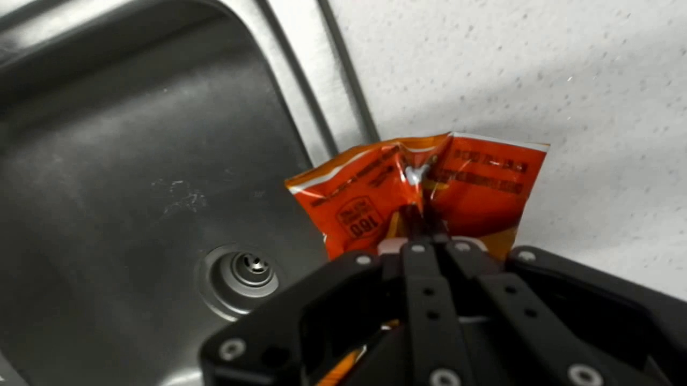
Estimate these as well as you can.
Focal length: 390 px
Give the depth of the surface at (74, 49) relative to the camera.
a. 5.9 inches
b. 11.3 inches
b. 11.3 inches
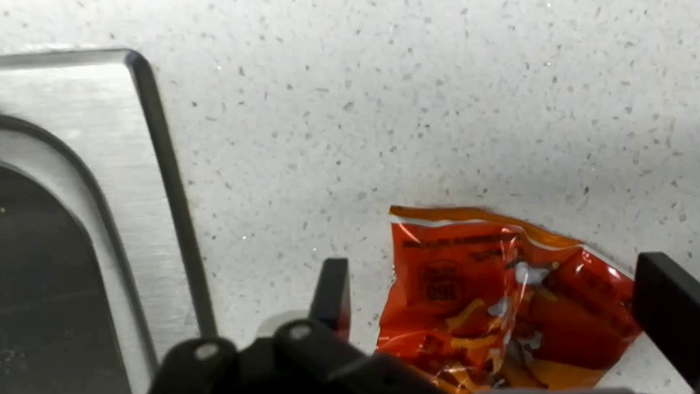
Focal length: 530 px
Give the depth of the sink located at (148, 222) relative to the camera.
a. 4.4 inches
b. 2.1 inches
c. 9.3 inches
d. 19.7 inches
c. 9.3 inches
